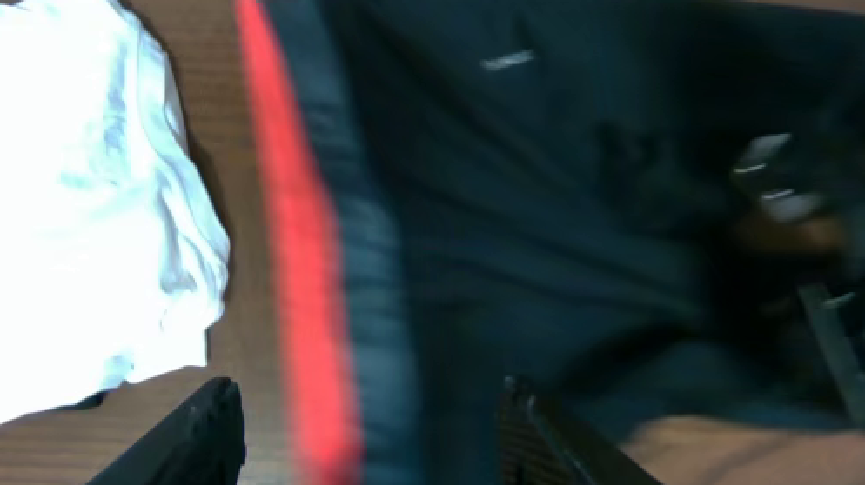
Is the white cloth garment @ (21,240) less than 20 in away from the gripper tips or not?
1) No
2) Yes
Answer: 2)
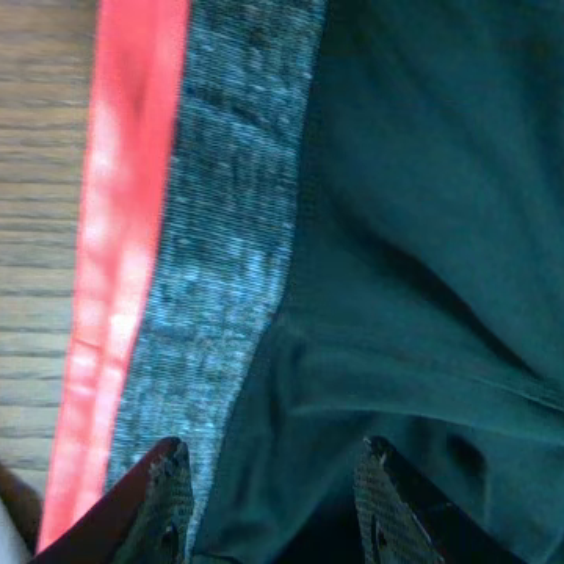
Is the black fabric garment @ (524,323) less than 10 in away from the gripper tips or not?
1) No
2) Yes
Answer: 2)
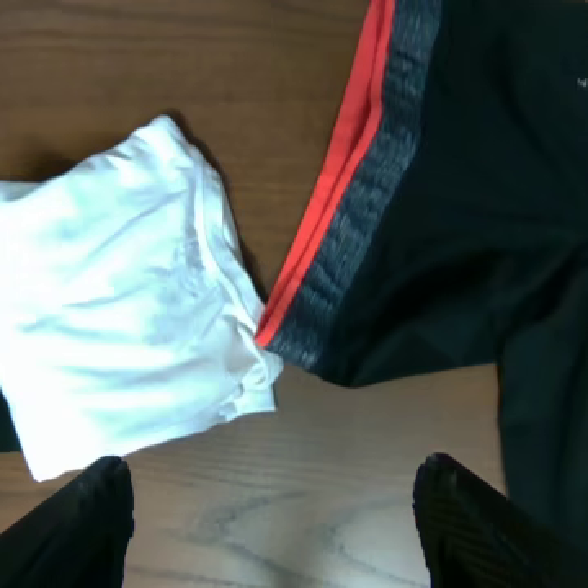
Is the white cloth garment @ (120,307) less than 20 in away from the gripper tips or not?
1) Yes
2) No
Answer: 1)
